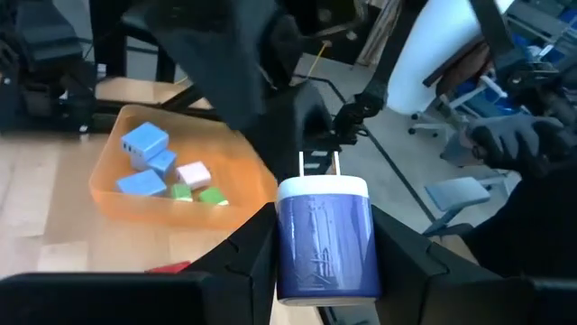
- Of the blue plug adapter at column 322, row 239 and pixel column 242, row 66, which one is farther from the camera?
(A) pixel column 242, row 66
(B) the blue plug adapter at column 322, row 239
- (A) pixel column 242, row 66
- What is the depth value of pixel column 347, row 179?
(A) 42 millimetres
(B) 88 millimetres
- (B) 88 millimetres
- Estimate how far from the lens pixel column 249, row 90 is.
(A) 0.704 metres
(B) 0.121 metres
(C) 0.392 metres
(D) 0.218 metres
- (B) 0.121 metres
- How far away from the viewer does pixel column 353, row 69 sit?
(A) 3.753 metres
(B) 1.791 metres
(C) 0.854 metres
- (A) 3.753 metres
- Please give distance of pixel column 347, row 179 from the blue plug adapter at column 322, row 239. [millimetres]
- 20 millimetres
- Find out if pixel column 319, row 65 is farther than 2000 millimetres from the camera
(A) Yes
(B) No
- (A) Yes
